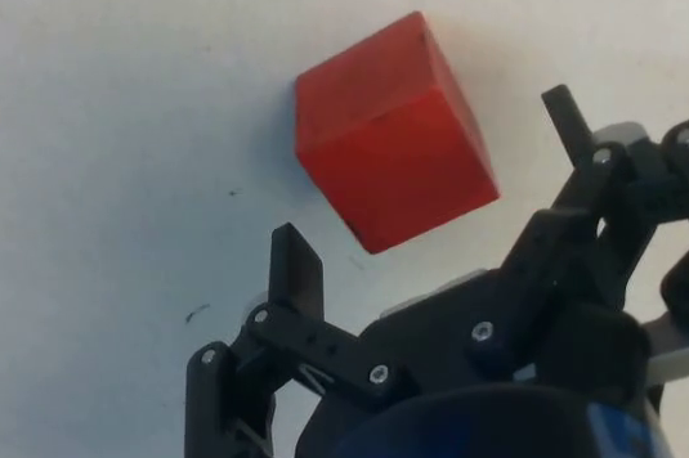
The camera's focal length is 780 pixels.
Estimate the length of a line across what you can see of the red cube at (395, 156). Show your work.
Real size ≈ 6.8 cm
Opposite edges: (343, 51), (431, 227)
Size in the image = √((431 - 343)² + (227 - 51)²) = 197 px
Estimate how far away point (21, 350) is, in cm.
37.0
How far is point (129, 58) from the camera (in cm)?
27.2
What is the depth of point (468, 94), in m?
0.284
